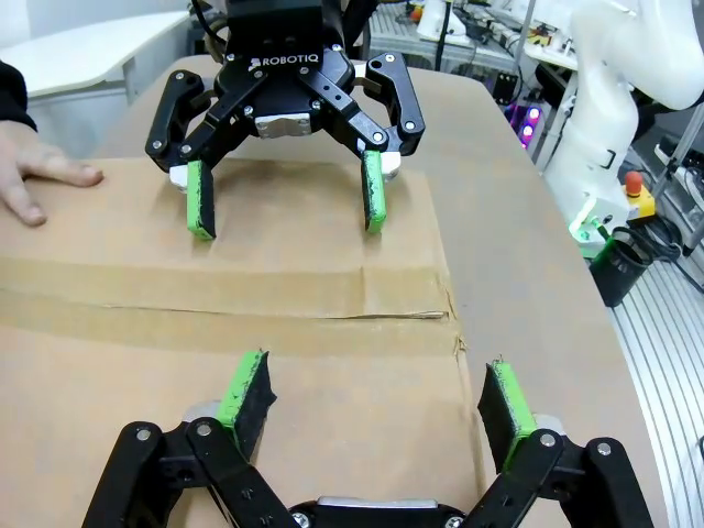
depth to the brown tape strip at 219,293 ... 0.18 metres
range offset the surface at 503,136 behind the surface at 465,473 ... 0.41 metres
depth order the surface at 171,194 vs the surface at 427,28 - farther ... the surface at 427,28
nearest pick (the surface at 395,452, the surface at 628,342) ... the surface at 395,452
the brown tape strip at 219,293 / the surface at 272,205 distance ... 0.07 metres
